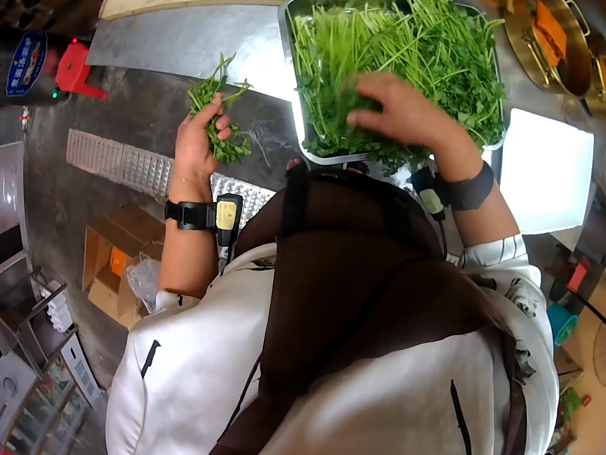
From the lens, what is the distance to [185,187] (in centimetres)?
30.9

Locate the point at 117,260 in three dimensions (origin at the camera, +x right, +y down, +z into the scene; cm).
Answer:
(-111.4, 21.1, 126.8)

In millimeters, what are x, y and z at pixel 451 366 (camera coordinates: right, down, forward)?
(95, 90, 130)

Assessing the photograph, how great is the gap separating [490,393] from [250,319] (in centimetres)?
17.0

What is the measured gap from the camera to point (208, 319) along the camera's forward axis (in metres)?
0.15

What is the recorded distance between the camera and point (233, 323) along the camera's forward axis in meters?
0.15

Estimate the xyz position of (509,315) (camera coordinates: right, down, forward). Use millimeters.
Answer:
(194, 85, 176)

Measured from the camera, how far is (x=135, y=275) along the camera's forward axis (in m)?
0.97

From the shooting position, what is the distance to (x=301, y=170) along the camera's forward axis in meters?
0.47

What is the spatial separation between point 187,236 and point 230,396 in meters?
0.23

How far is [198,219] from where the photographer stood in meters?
0.32

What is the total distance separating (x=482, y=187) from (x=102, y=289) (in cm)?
178.6

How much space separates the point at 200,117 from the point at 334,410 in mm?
348

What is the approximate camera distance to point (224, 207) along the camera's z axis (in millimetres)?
333

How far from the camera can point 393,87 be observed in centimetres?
25.0

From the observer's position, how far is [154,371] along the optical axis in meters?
0.14

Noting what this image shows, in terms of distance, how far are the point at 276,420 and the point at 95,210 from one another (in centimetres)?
172.0

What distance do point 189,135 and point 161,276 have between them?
0.20m
